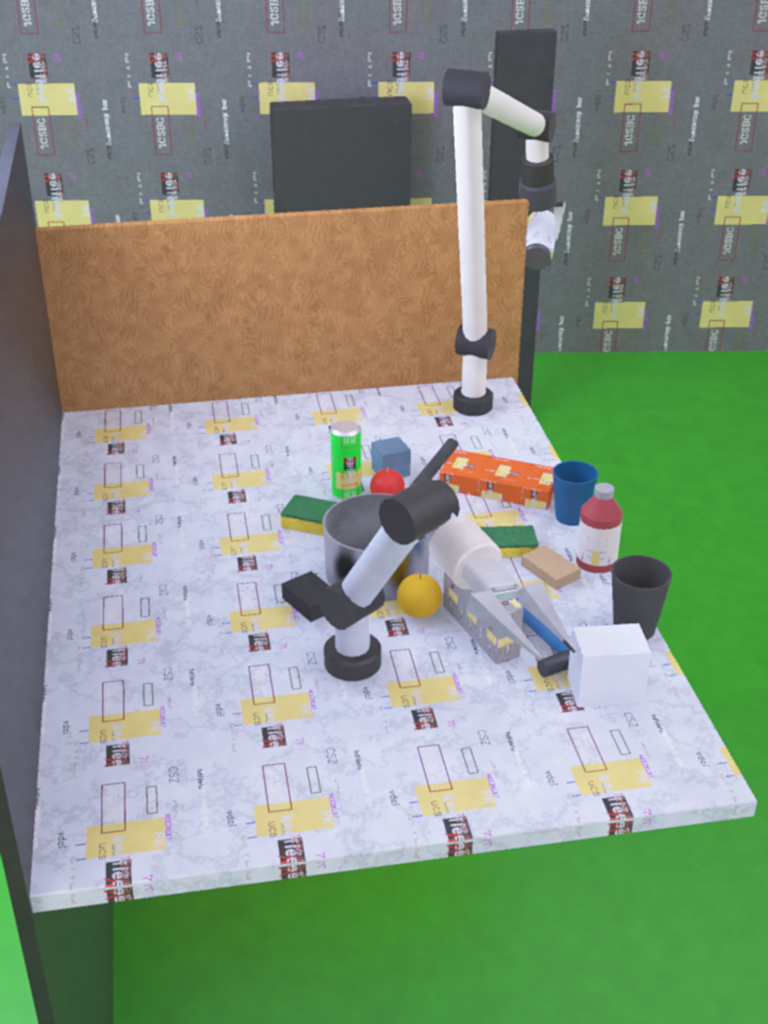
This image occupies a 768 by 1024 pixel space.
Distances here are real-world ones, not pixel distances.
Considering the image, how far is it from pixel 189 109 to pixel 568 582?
112.54 inches

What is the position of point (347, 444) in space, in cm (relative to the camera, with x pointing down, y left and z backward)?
(-11.4, 6.2, -220.2)

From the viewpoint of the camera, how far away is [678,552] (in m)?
3.731

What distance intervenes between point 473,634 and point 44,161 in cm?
311.0

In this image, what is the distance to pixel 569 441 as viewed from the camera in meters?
4.277

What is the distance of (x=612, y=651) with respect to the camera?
176.8 cm

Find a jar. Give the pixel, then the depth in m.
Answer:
[539,240], 2.766 m

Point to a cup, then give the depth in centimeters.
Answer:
(639, 591), 186.9 centimeters

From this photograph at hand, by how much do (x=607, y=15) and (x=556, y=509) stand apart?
2.601 metres

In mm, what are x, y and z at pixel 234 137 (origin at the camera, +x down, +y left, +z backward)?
(-1264, 504, -4382)

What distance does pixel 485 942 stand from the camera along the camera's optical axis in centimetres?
257.3

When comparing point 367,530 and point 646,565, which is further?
point 367,530

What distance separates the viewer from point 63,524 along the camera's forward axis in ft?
7.214

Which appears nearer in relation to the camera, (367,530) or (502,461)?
(367,530)

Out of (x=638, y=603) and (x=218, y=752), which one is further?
(x=638, y=603)

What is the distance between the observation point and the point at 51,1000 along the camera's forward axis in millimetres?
1624

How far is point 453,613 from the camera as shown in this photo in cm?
197.8

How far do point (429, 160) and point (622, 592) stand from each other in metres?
2.881

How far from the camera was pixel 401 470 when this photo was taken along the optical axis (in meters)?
2.322
